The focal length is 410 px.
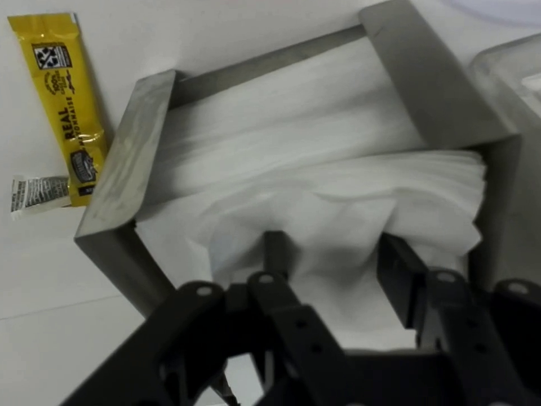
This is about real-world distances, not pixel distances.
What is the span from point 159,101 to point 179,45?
0.112 feet

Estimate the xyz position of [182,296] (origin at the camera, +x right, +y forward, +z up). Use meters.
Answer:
(-0.024, 0.115, -0.026)

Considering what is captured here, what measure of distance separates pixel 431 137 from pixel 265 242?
6.6 centimetres

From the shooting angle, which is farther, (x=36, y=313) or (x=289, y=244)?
(x=36, y=313)

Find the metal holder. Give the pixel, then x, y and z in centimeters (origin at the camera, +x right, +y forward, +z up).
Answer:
(126, 160), at (-5.7, 16.1, 1.7)

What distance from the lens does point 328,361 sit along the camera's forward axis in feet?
0.275

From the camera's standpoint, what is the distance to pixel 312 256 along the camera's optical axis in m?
0.159

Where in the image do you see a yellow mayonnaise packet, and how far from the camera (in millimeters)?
(65, 107), 212 millimeters

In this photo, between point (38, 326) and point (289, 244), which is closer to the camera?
point (289, 244)

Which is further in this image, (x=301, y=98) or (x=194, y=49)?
(x=194, y=49)

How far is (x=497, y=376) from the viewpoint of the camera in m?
0.079

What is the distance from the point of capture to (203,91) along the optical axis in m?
0.210

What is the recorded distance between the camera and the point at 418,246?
15.4 centimetres

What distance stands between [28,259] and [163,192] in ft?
0.684

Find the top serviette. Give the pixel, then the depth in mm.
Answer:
(340, 216), 147 mm

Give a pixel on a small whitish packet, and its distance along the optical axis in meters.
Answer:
(39,193), 0.237 meters

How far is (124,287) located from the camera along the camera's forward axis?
0.155 meters

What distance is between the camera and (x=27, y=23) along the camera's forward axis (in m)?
0.189

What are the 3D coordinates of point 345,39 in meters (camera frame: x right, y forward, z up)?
(0.036, 0.199, 0.078)

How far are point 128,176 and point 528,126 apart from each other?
0.555 feet

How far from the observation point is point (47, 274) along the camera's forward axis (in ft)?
1.045
